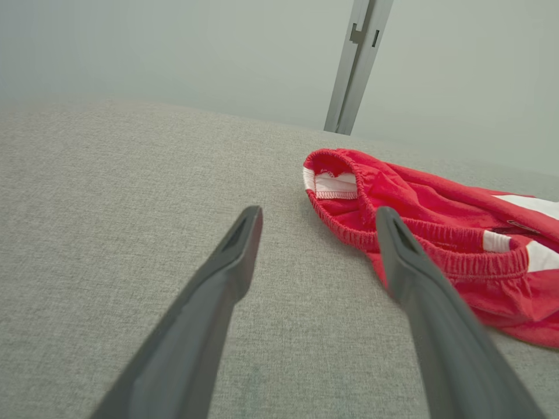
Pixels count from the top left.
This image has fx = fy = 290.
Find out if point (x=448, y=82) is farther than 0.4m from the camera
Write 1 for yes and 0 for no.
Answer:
1
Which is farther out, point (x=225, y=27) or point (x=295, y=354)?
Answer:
point (x=225, y=27)
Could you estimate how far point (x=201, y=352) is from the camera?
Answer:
0.064m
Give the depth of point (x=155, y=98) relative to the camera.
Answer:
0.689m
